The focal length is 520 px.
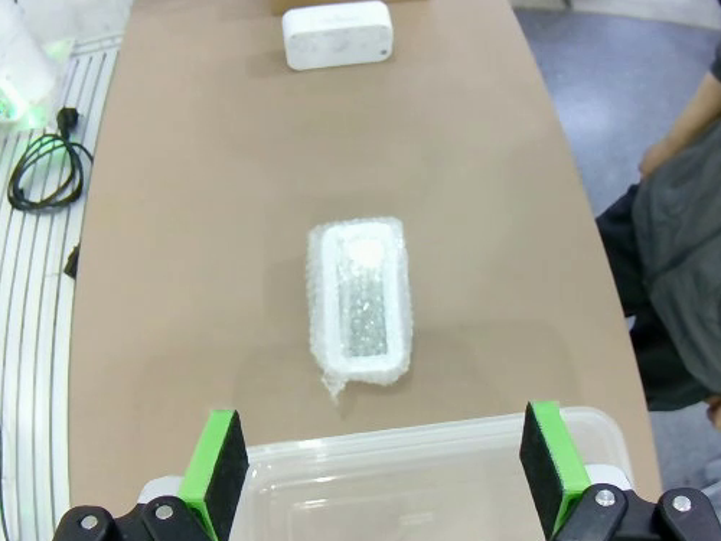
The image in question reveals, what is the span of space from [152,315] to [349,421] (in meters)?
0.233

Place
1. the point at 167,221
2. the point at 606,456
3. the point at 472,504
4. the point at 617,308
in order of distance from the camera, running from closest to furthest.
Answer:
1. the point at 606,456
2. the point at 472,504
3. the point at 617,308
4. the point at 167,221

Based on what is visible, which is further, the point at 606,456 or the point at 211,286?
the point at 211,286

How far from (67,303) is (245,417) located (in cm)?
36.9

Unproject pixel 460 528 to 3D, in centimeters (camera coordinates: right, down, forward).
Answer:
(9.1, 23.7, 43.8)

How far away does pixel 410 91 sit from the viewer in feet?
2.110

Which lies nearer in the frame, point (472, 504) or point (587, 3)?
point (472, 504)

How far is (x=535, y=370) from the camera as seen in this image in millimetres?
499

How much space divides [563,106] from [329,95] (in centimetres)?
149.6

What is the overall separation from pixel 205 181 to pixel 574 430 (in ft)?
1.535

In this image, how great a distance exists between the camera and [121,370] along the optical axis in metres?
0.497

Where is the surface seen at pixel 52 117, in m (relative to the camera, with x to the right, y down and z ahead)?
(-0.552, -0.272, 0.802)

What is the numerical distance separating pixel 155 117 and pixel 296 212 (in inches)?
9.73

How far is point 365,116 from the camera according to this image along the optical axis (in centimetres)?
62.6

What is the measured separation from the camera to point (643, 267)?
26.64 inches

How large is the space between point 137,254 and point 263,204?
0.501 ft

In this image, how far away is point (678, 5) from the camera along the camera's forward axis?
2218mm

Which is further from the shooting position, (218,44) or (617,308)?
(218,44)

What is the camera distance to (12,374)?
0.624 m

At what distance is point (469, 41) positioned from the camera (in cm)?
68.7

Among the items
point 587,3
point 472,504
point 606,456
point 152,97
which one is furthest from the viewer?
point 587,3

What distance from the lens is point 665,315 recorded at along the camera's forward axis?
634 mm

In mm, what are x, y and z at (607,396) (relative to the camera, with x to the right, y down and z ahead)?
(251, 128, 486)
